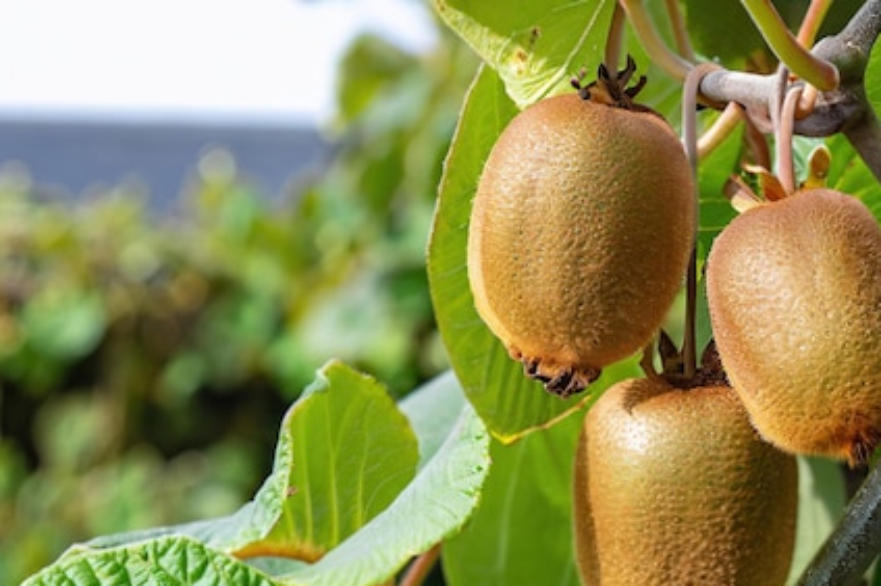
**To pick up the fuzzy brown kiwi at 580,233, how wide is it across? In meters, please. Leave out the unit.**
0.049

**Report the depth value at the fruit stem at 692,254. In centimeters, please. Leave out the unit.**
50.9

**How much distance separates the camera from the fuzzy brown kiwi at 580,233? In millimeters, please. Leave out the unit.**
483

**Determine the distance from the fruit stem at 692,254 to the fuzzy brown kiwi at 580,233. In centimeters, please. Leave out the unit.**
3.7

